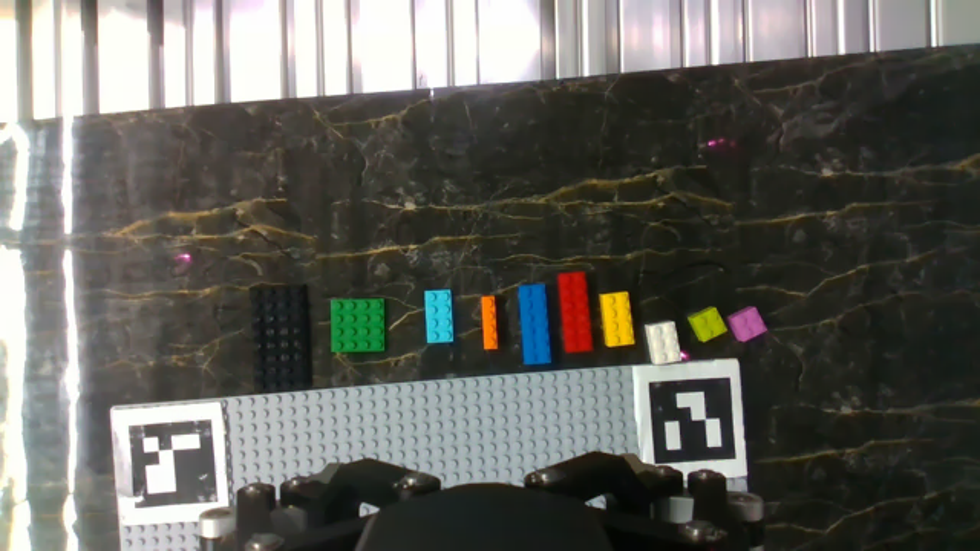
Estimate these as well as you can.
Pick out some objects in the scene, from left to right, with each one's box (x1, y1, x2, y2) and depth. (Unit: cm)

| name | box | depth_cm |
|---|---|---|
| gray lego baseplate | [222, 367, 637, 491] | 42.2 |
| black lego brick | [250, 285, 312, 392] | 42.0 |
| green lego brick | [331, 298, 386, 354] | 41.9 |
| light blue lego brick | [424, 289, 455, 343] | 42.0 |
| yellow lego brick | [481, 295, 499, 350] | 41.5 |
| blue lego brick | [519, 283, 551, 366] | 41.6 |
| red lego brick | [557, 272, 594, 354] | 41.6 |
| yellow lego brick | [600, 292, 635, 347] | 41.7 |
| white lego brick | [645, 321, 681, 364] | 41.7 |
| yellow lego brick | [688, 306, 727, 343] | 41.7 |
| pink lego brick | [727, 306, 767, 343] | 41.9 |

